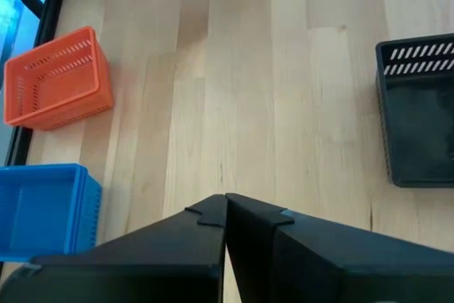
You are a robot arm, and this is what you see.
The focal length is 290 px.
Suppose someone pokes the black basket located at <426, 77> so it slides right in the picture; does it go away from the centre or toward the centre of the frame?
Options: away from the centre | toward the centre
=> away from the centre
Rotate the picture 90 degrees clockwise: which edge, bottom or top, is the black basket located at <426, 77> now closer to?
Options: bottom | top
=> bottom
